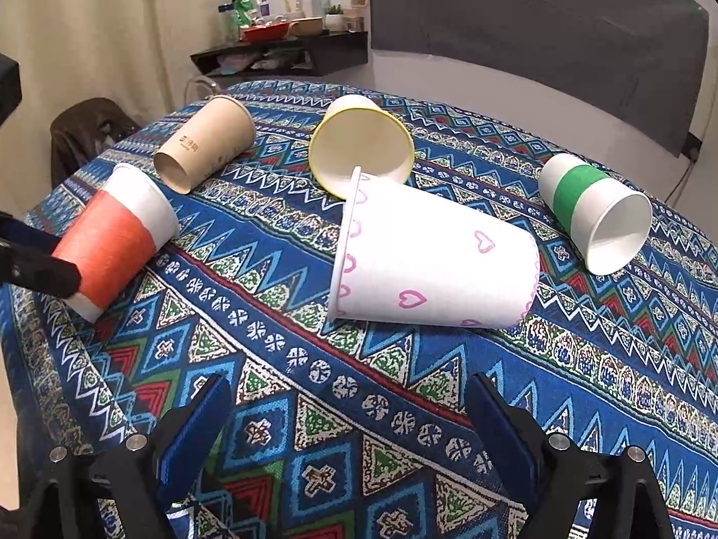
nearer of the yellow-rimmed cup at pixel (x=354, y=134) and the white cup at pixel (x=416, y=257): white cup
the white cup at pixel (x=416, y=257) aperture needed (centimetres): 5.5
